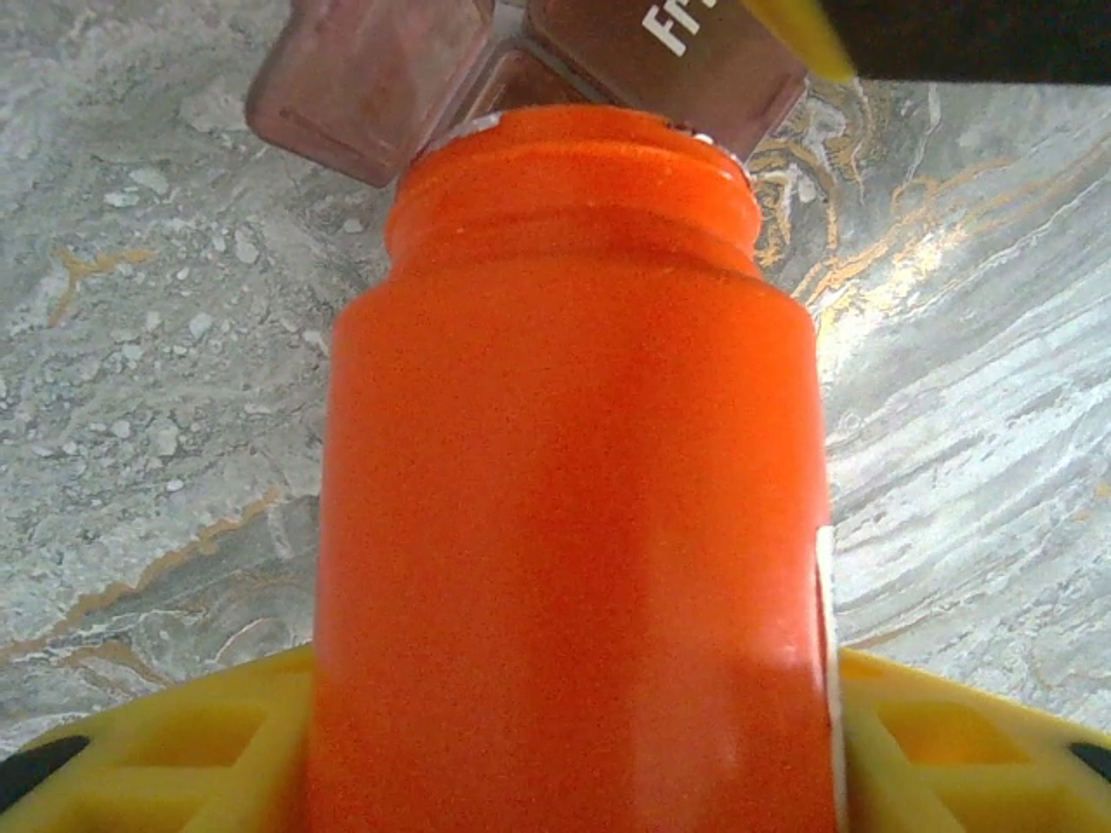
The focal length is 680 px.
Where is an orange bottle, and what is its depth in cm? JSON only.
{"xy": [573, 434], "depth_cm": 5.9}
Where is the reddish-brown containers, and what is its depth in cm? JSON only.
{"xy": [365, 89], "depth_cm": 6.6}
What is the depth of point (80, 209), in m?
0.109
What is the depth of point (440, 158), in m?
0.070
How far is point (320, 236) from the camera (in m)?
0.116
